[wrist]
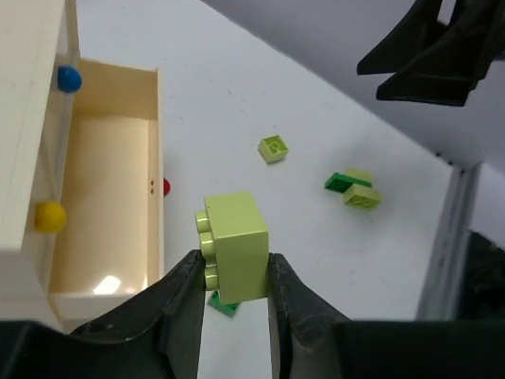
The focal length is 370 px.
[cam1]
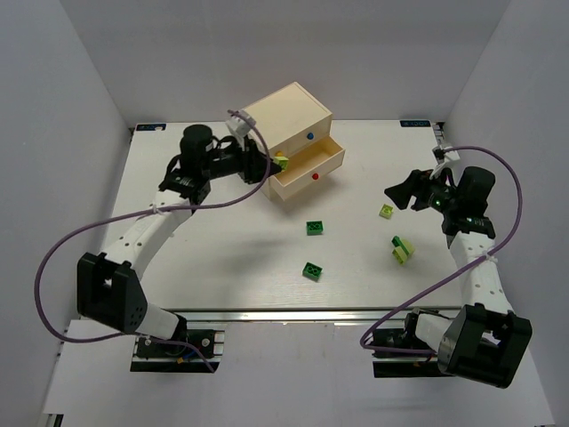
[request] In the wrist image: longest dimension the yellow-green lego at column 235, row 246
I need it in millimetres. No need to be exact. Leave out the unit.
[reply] 42
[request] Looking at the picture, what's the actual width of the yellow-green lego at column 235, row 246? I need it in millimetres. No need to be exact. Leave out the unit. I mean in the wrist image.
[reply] 24
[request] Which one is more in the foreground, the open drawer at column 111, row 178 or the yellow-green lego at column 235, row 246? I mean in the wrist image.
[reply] yellow-green lego
